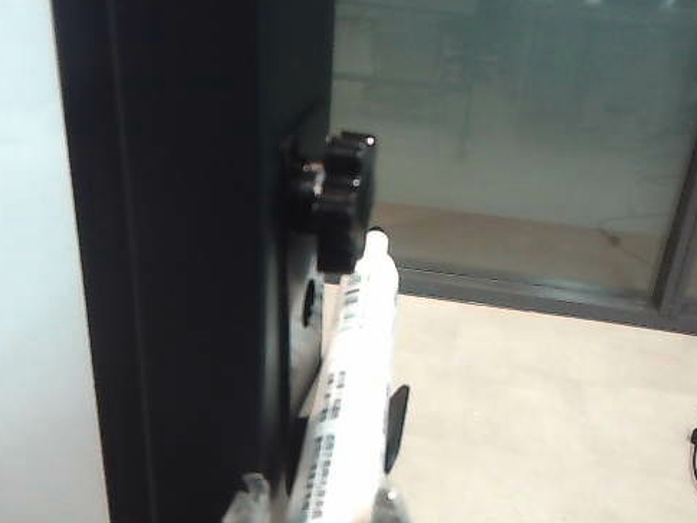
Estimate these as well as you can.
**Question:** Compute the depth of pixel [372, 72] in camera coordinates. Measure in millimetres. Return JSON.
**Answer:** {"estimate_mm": 1576}

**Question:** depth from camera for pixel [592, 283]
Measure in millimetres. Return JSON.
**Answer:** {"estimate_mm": 1774}

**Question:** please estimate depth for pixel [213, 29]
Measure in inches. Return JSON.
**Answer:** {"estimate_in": 3.0}

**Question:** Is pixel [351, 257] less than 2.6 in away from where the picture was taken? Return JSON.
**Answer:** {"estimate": false}

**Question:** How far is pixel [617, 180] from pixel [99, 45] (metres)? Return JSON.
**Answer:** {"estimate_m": 1.726}

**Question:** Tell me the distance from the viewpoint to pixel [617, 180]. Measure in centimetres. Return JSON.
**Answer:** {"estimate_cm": 164.3}

